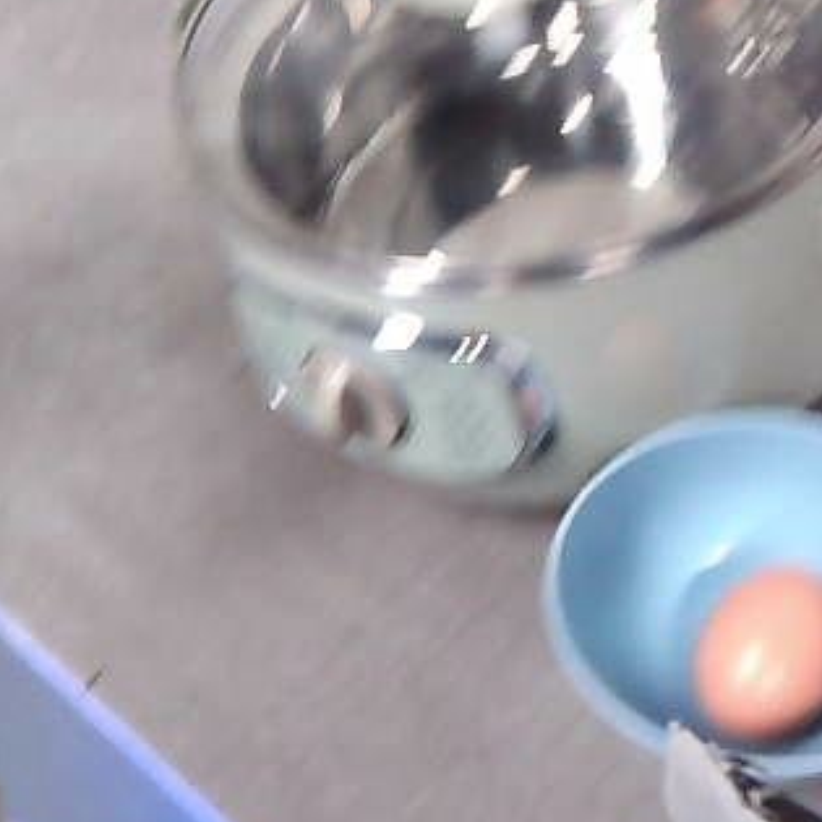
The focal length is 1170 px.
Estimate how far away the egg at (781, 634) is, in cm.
36.1
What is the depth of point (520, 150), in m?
0.497
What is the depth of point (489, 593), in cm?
43.4
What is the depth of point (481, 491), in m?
0.410
